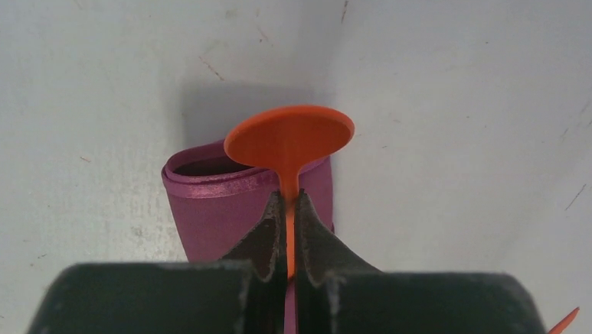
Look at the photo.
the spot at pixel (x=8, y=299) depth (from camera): 20 centimetres.
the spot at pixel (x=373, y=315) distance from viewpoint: 3 centimetres.
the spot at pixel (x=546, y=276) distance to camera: 31 centimetres.
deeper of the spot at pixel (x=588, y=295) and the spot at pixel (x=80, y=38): The spot at pixel (x=588, y=295).
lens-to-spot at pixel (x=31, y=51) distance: 14 centimetres.
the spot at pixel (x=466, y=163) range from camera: 22 centimetres.
